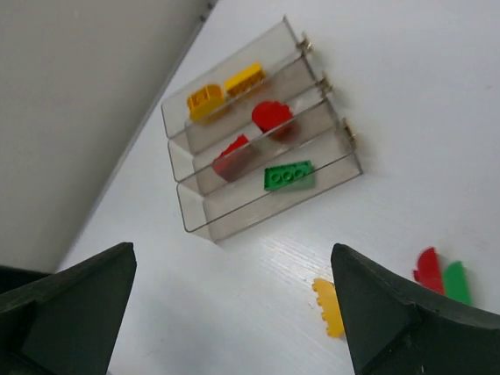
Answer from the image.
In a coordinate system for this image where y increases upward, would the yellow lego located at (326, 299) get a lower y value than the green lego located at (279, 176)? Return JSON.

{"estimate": "yes"}

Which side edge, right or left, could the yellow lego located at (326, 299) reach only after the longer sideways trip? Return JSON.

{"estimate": "left"}

